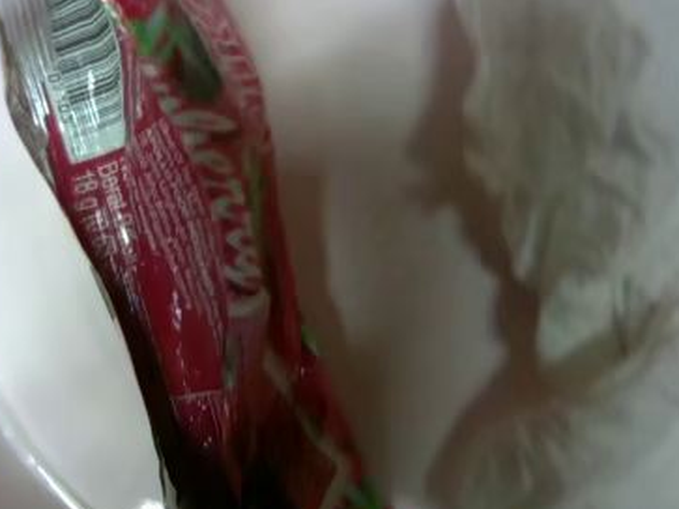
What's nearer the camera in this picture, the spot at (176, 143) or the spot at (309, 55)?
the spot at (176, 143)
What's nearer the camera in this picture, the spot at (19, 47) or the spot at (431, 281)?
the spot at (19, 47)
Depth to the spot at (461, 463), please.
~4.3 inches
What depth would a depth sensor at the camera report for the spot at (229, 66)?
~3.6 inches
